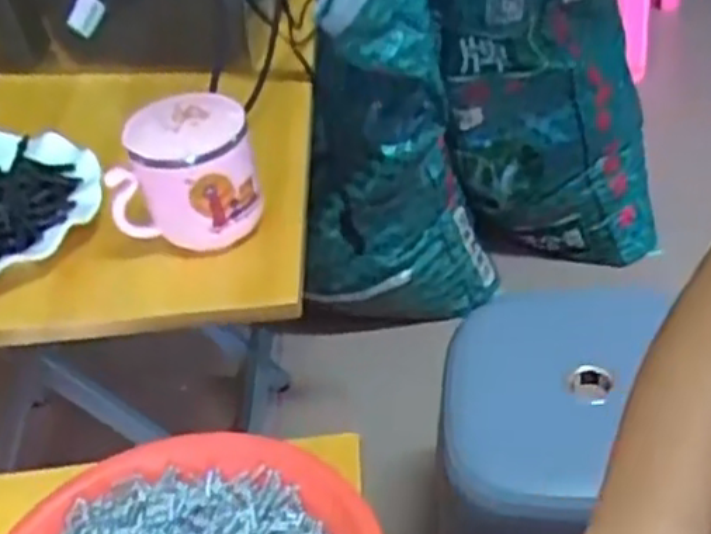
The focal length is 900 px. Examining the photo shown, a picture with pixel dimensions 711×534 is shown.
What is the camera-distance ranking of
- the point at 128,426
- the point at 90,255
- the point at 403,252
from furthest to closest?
the point at 403,252 → the point at 128,426 → the point at 90,255

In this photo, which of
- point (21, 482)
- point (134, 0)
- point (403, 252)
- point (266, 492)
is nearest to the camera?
point (266, 492)

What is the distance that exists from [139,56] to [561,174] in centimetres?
63.6

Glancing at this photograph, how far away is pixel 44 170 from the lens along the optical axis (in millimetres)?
720

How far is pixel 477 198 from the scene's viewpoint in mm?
1319

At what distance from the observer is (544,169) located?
128.3 cm

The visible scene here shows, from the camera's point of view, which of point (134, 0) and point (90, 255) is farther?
point (134, 0)

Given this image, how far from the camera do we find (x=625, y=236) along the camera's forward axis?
1.363 m

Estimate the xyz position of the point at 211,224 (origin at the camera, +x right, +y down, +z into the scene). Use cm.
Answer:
(-9.6, -2.8, 62.2)

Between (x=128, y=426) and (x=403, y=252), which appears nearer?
(x=128, y=426)

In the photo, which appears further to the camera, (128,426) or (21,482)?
(128,426)

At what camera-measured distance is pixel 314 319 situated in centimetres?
127.0

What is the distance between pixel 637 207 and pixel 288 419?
0.605m

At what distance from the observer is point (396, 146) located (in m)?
1.120

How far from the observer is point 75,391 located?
0.905 m

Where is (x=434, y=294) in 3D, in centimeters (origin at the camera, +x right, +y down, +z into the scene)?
(11.3, 4.0, 126.8)

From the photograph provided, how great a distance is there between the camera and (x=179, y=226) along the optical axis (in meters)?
0.631

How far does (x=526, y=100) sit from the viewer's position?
121.0 centimetres

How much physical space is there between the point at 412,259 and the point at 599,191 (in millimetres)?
308

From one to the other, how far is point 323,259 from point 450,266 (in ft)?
0.662

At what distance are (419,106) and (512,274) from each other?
365 mm

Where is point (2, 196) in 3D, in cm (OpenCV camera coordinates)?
(-25.4, -4.9, 67.8)

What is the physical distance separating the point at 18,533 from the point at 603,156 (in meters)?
1.024
